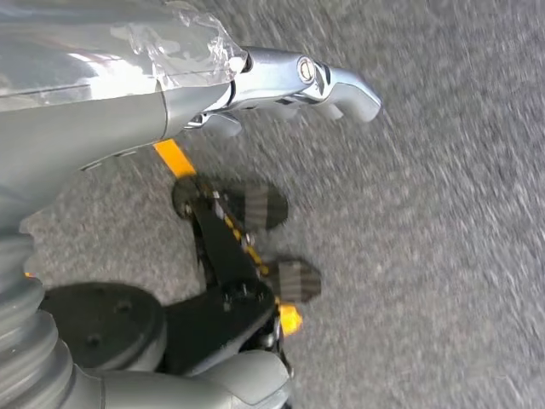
Q1. Say which is nearer to the lens: pixel 280,188 or pixel 522,93.
A1. pixel 522,93

Q2. Distance of pixel 411,25 from the lens? In millimeters, please.
A2. 541 millimetres

Q3. Tell me how far it is between pixel 414,112 and pixel 508,132. In millimeters, please.
A3. 147 millimetres

Q4. Estimate the real-world distance between pixel 522,93 and pixel 411,25. In millimeters, please.
A4. 193 millimetres

Q5. Depth reading at pixel 414,112? In millimeters, please.
A5. 587 millimetres

Q6. How far away does pixel 461,52 sit from the point where this was shot? In millimeters, please.
A6. 537 millimetres

